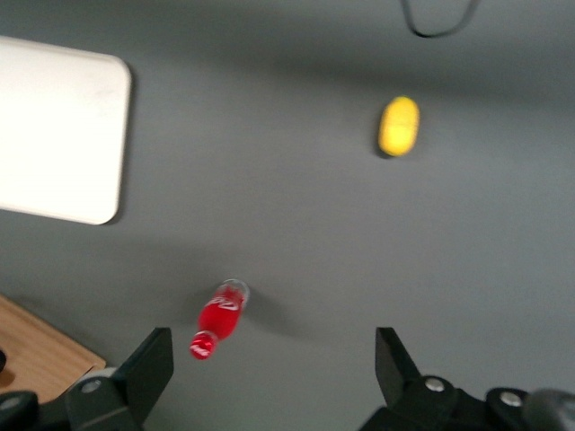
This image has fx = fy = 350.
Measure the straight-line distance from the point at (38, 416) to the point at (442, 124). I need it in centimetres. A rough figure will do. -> 58cm.
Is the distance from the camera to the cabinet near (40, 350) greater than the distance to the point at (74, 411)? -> Yes.
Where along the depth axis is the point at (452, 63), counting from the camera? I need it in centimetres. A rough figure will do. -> 54cm.
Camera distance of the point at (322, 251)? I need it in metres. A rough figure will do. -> 0.58m.
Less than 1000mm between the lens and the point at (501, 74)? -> Yes.
